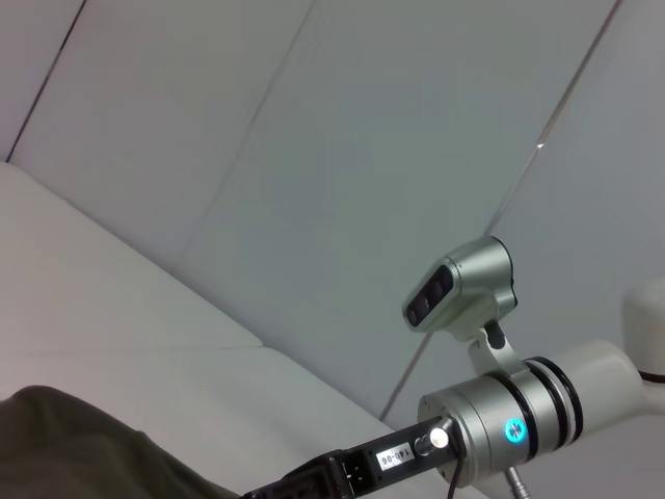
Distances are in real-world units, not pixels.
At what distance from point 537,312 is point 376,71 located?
0.392 meters

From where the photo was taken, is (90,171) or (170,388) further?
(90,171)

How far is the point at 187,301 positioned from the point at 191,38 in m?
0.424

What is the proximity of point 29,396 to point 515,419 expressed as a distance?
30.6 cm

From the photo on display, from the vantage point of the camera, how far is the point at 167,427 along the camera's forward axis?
502mm

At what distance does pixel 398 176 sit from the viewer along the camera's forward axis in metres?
0.860

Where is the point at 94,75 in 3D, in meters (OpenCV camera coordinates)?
(-0.382, -0.295, 1.053)

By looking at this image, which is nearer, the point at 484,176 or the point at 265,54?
the point at 484,176

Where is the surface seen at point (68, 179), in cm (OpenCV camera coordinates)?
(-42.5, -12.3, 105.5)

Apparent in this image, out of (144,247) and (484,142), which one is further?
(144,247)

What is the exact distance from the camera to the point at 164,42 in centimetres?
101.4

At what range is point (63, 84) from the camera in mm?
1071

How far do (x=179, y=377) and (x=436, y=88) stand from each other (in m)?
0.508

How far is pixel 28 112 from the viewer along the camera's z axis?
3.550 ft

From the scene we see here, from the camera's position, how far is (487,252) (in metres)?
0.449

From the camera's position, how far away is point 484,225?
2.659ft

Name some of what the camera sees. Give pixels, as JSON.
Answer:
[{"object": "shirt", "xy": [73, 448]}]

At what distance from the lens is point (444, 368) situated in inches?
32.04
